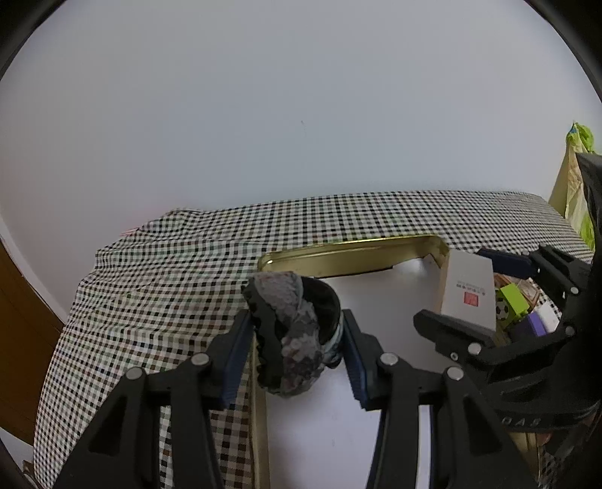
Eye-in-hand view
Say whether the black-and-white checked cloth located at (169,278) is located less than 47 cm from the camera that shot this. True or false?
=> True.
